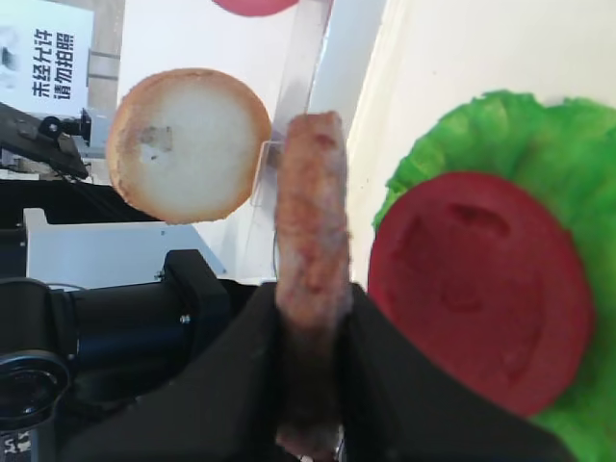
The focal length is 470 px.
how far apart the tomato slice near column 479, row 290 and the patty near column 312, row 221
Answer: Looks like 7.8 cm.
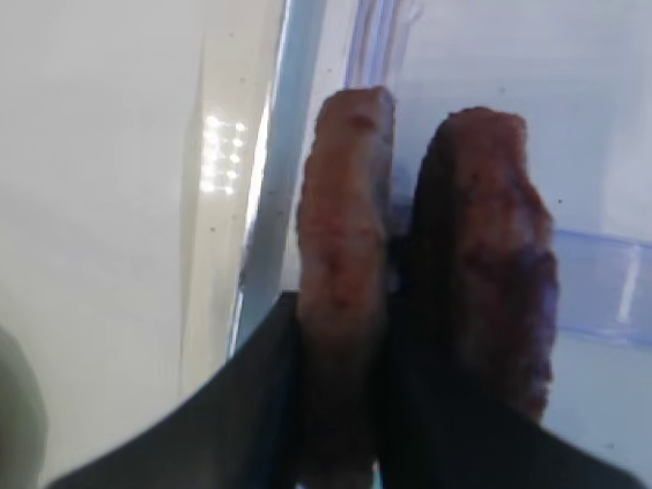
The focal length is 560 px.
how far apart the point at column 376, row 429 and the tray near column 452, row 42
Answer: Looks like 12.0 cm.
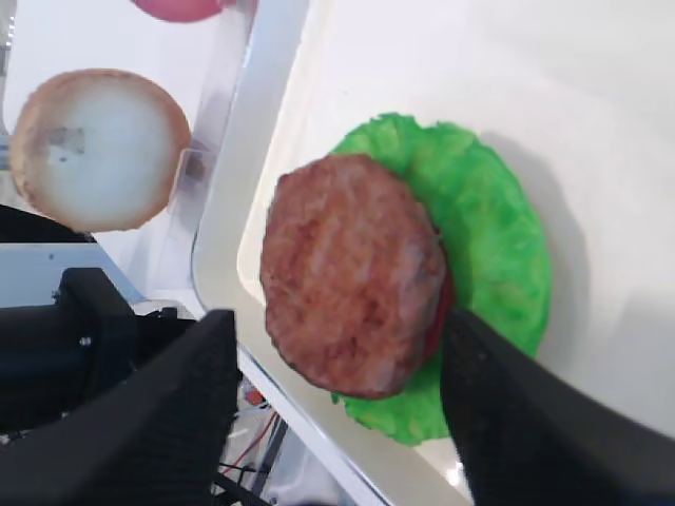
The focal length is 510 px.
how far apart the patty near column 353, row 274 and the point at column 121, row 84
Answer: Looks like 18.3 cm.
